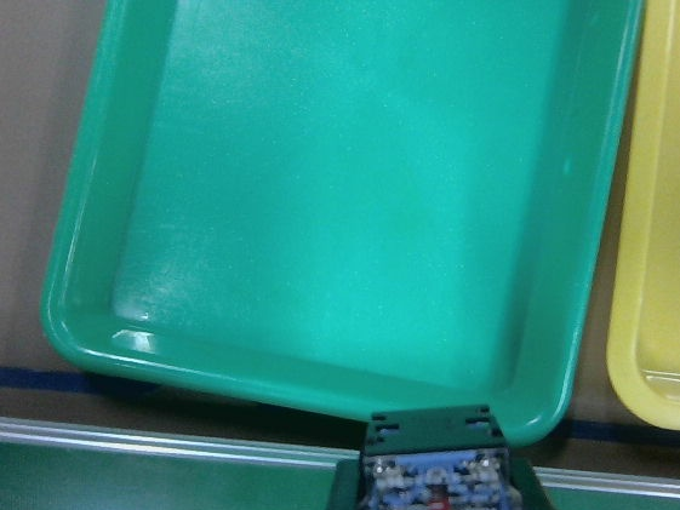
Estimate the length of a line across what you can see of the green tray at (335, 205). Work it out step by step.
Real span ≈ 24.8 cm
Edges: (80, 134), (599, 227)
Span in the image = √((599 - 80)² + (227 - 134)²) = 527 px
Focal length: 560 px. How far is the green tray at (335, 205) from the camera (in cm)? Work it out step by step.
Depth = focal length · real span / span in the image = 560 · 24.8 / 527 = 26.4 cm
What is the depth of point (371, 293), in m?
0.290
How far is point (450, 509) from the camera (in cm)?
13.0
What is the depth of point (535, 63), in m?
0.297
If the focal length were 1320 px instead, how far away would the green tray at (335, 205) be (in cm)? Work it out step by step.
Depth = focal length · real span / span in the image = 1320 · 24.8 / 527 = 62.1 cm
